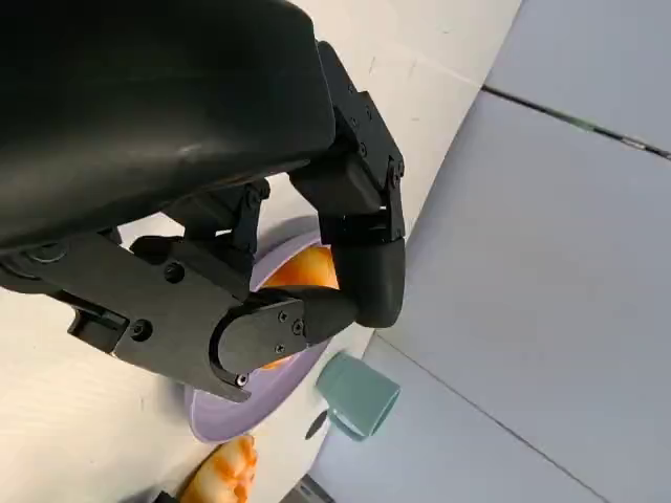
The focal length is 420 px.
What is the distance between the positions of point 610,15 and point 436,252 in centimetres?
32.4

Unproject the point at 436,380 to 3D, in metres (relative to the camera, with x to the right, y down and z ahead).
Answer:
(0.140, 0.188, 0.606)

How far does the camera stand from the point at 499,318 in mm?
534

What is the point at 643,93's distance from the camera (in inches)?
16.28

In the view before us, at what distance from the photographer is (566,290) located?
0.480 meters

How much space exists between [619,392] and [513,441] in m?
0.153

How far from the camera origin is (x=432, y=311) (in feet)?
1.948

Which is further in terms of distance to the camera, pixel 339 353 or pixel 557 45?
pixel 339 353

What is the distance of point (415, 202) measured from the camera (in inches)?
21.24

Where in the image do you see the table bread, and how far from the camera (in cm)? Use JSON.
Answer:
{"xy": [225, 473], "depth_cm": 37.6}

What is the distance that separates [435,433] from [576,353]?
0.245 metres

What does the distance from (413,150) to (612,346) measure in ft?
1.033

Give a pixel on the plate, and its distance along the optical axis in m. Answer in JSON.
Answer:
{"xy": [225, 418], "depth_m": 0.351}

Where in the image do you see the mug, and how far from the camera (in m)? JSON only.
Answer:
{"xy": [355, 397], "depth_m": 0.515}

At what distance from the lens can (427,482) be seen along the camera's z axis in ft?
2.105

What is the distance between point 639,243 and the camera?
17.00 inches

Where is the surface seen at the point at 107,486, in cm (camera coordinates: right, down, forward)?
(-15.7, 15.8, 27.5)

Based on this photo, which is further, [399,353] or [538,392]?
[399,353]

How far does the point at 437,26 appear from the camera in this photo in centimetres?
34.4
